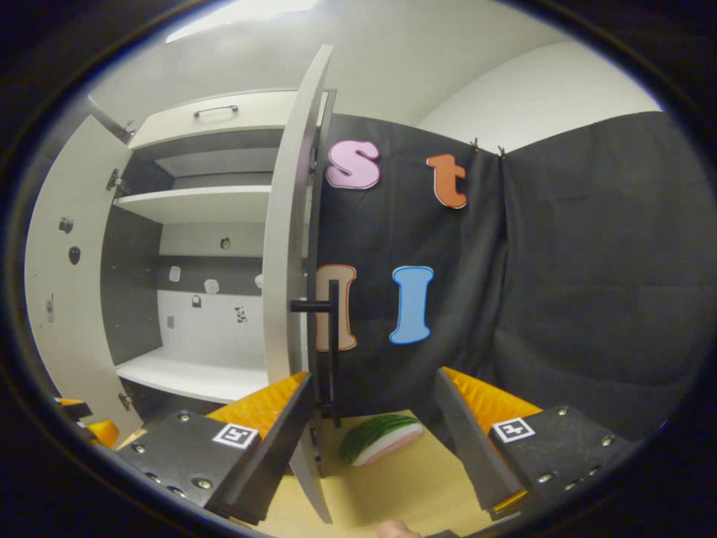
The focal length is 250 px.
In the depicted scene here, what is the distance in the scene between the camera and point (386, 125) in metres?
0.80

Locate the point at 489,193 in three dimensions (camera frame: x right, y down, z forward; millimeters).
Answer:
(561, -373, 869)

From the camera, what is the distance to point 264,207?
478 mm

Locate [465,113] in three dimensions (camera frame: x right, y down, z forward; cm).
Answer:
(69.1, -117.5, 114.3)

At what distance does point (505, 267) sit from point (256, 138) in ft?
3.31

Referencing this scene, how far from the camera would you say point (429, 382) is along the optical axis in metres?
0.87

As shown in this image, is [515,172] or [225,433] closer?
[225,433]

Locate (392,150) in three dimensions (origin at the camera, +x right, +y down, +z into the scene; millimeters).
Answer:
(124, -513, 798)

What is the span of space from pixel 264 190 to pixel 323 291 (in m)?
0.46

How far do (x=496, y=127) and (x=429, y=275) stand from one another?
1.04m

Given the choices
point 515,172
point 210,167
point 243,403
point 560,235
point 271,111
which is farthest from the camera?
point 515,172

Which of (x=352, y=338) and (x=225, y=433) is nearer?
(x=225, y=433)

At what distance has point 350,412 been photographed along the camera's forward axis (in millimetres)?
813

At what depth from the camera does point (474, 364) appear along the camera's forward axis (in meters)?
0.90

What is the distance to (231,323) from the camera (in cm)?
60.9

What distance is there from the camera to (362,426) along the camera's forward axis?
1.948ft

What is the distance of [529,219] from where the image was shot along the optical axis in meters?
0.75

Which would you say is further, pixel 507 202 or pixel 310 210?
pixel 507 202

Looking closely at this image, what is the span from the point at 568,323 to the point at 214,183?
4.136ft

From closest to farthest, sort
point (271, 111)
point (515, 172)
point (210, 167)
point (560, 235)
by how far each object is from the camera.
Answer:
1. point (271, 111)
2. point (210, 167)
3. point (560, 235)
4. point (515, 172)

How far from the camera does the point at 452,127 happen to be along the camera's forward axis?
4.215ft

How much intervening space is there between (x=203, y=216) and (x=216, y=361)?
18.95 inches

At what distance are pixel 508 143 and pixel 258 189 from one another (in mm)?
1186
